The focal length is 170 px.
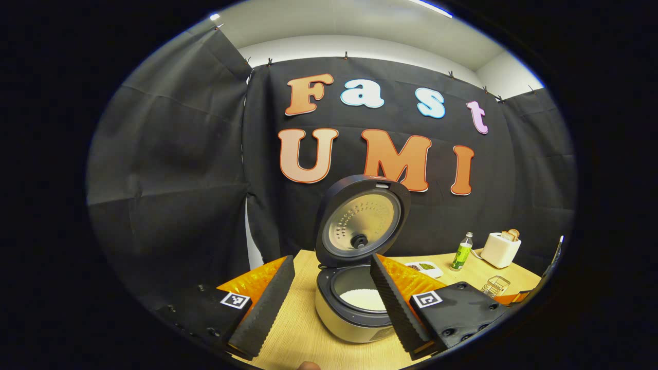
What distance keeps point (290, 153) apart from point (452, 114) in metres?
0.966

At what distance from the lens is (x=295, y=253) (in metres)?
0.916

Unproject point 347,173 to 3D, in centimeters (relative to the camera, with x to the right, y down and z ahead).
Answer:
(8.9, -7.5, 76.8)

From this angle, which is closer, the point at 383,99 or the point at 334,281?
the point at 334,281

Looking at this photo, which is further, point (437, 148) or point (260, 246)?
point (260, 246)

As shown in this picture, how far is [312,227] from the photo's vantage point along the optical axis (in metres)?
0.847

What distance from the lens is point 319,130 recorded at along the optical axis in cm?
76.9

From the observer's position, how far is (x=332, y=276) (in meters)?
0.330

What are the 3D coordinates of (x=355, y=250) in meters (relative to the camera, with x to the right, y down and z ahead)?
(0.067, 0.176, 0.377)

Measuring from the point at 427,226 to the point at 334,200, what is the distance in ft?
2.264

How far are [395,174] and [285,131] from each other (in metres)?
0.609

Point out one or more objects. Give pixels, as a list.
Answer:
- rice cooker (354,313)

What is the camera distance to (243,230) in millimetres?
829

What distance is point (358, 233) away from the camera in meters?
0.363

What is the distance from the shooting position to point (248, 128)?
82.1cm

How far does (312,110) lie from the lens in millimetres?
775

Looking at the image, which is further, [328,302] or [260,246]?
[260,246]

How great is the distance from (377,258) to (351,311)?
18.5 cm
